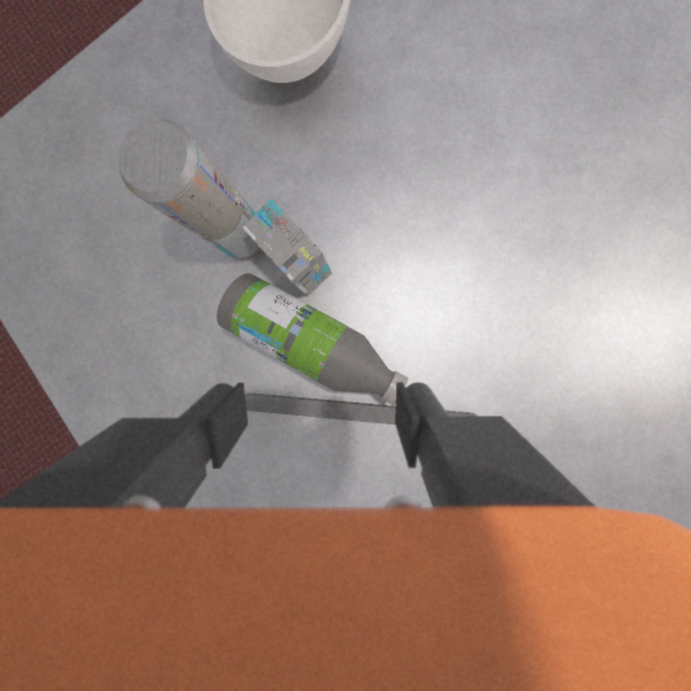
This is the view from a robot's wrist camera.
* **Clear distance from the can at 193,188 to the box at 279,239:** 0.7 cm
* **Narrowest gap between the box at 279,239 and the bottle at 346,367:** 0.9 cm
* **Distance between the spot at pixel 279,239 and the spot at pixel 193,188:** 7.0 cm
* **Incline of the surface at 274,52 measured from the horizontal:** 1 deg
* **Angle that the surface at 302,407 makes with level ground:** 0 deg
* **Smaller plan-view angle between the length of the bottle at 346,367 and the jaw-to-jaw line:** 29 deg
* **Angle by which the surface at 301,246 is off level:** 0 deg
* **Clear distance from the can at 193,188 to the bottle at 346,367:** 2.6 cm
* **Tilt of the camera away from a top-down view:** 4 deg
